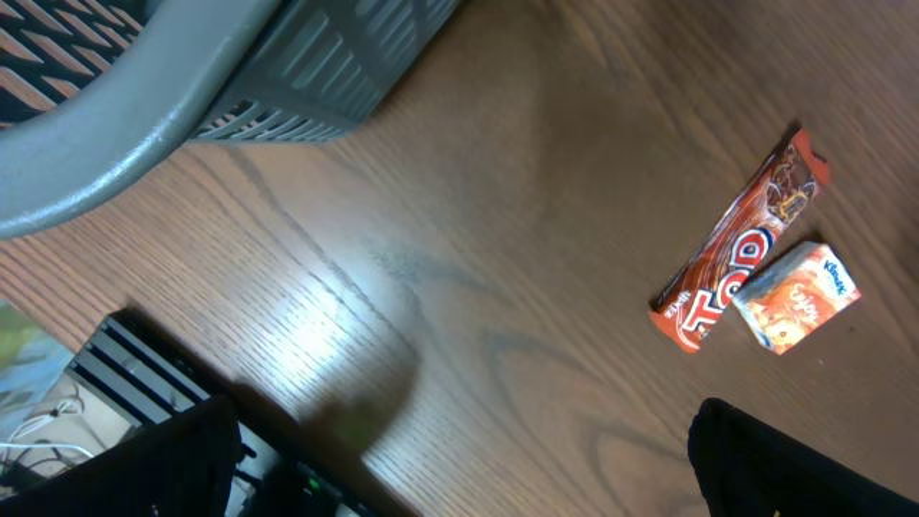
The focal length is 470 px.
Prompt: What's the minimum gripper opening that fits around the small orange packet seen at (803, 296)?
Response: 5.3 cm

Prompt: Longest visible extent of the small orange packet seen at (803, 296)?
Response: 7.8 cm

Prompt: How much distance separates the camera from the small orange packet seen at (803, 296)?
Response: 33.3 cm

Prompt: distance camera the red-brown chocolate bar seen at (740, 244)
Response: 34.2 cm

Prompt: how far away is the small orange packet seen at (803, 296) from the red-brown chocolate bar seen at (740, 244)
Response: 5.7 cm

